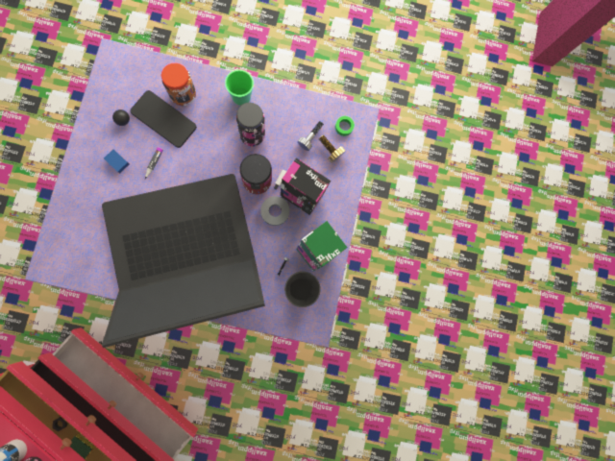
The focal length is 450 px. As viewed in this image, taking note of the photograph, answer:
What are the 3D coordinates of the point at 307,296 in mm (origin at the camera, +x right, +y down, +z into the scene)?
(-1, 162, 1112)

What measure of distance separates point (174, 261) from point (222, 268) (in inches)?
4.66

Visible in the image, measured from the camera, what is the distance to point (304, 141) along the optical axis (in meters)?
1.130

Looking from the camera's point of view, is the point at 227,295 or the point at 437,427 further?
the point at 437,427

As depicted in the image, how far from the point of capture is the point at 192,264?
1.091m

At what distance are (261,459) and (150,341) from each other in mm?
644

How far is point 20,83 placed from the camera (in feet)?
6.243

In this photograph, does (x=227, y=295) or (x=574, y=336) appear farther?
(x=574, y=336)

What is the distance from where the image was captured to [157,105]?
114.2cm

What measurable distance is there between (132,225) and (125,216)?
0.027 meters

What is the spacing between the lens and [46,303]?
179.4cm

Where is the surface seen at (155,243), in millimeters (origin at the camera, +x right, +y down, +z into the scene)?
(-369, 31, 1092)

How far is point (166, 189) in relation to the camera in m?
1.111

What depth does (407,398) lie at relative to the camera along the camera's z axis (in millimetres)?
1857

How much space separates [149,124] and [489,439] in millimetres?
1769

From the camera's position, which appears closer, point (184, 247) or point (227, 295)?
point (227, 295)

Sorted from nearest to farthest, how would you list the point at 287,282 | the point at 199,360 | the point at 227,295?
the point at 227,295 < the point at 287,282 < the point at 199,360

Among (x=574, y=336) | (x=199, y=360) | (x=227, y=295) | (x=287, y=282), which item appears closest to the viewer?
(x=227, y=295)

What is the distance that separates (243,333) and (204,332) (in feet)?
0.520

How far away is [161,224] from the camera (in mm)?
1099

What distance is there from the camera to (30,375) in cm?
144.9

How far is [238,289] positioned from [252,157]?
304mm

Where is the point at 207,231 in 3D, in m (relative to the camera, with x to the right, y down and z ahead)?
(-0.246, 0.004, 1.105)
